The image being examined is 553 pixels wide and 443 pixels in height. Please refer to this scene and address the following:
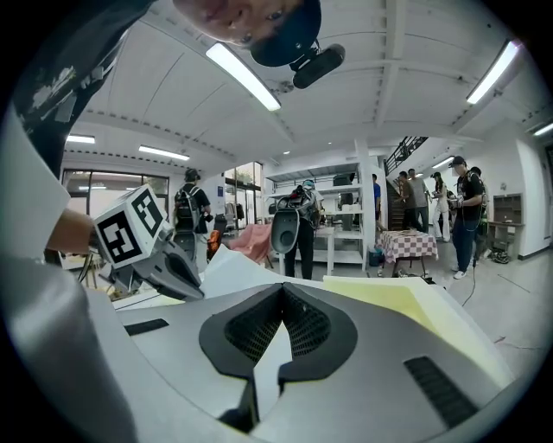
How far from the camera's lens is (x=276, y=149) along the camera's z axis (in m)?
3.072

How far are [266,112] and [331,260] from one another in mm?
2505

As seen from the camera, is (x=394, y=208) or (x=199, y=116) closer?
(x=199, y=116)

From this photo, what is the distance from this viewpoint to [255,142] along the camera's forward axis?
2.954 meters

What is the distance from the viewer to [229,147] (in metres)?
3.038

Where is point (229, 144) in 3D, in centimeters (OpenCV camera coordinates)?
(-135.5, -194.0, 291.7)

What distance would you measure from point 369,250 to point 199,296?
2.628 m

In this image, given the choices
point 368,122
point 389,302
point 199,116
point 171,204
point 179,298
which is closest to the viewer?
point 179,298

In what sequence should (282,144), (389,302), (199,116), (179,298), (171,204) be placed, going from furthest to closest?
1. (171,204)
2. (282,144)
3. (199,116)
4. (389,302)
5. (179,298)

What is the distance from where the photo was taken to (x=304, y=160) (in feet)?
17.561

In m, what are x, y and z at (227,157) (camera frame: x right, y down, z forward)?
(-1.582, -1.844, 3.377)

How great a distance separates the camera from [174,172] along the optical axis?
11.778 ft

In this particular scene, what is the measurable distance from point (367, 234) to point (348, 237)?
1.379ft

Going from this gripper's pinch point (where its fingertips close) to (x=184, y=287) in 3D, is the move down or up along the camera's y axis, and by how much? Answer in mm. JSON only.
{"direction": "down", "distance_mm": 45}

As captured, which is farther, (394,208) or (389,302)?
(394,208)

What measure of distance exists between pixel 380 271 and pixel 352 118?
9.204 feet

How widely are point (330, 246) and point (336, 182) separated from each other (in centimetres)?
115.3

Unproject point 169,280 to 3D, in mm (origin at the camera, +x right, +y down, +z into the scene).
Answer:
(-155, 82, 137)

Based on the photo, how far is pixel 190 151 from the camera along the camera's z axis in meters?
2.867

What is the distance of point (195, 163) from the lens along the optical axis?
3.662 m

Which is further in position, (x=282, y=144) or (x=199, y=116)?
(x=282, y=144)

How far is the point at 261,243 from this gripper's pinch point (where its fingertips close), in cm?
208.4

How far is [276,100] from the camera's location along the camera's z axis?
1.355m

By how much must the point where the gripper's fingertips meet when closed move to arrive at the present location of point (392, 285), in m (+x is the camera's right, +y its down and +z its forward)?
(0.239, 0.084, 0.103)

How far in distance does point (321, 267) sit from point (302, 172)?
1858 millimetres

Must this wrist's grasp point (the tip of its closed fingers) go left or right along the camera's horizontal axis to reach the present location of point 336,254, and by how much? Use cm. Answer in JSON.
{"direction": "right", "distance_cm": 106.2}

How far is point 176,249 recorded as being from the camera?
179mm
